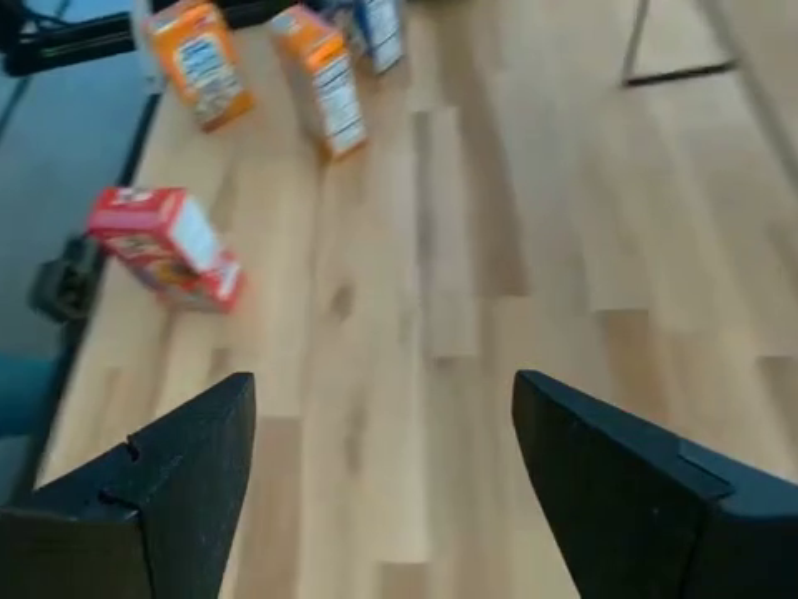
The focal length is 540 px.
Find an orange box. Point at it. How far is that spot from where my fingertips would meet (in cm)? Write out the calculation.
Where the fingertips would meet: pixel (392, 391), depth ≈ 10.9 cm
Orange box: pixel (308, 40), depth ≈ 45.6 cm
Forward = object depth - fingertip depth = 45.6 - 10.9 = 34.7 cm
Right of the fingertips ≈ -3.7 cm
Down from the fingertips ≈ -23.8 cm
Distance = √(forward² + right² + down²) = √(34.7² + (-3.7)² + (-23.8)²) = 42.2 cm
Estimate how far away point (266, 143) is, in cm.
59.4
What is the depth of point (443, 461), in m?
0.375
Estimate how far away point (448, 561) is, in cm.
34.2
